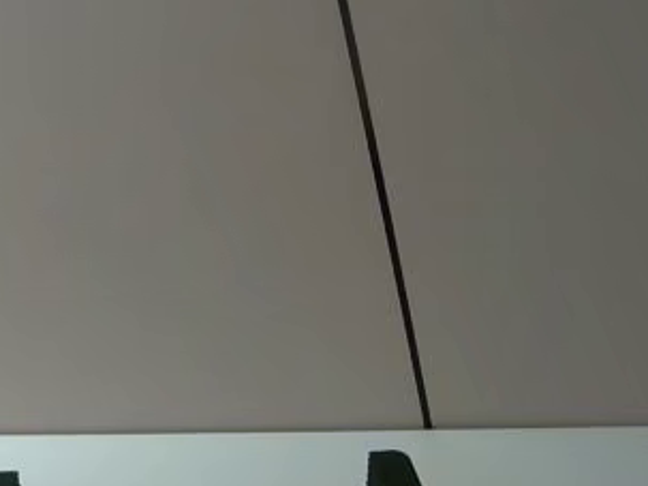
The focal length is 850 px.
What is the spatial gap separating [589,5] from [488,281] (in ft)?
0.492

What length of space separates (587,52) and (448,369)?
0.644 feet

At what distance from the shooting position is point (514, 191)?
16.84 inches

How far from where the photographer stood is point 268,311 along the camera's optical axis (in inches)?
19.60

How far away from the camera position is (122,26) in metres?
0.413

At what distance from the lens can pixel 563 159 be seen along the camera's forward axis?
0.414 m

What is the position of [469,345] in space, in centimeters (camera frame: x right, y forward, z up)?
(7.8, 48.7, -5.7)

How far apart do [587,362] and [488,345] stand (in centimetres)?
5.0

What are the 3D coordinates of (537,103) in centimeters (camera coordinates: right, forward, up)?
(9.4, 40.1, 6.3)

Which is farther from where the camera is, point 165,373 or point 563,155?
point 165,373

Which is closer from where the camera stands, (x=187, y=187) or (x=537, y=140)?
(x=537, y=140)

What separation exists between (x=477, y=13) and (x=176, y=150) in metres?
0.167

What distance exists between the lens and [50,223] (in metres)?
0.489

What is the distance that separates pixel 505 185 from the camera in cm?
42.7

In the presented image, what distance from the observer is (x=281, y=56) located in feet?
1.342

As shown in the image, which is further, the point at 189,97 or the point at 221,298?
the point at 221,298

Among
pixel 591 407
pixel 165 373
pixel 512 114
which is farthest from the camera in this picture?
pixel 165 373

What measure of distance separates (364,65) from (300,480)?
24.9cm

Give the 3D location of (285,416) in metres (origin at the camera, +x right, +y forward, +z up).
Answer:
(-0.026, 0.543, -0.111)

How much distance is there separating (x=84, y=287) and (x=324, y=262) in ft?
0.507

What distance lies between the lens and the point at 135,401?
0.560 metres

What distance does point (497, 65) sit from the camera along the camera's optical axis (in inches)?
15.50

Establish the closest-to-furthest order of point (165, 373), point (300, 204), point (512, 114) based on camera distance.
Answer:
point (512, 114), point (300, 204), point (165, 373)
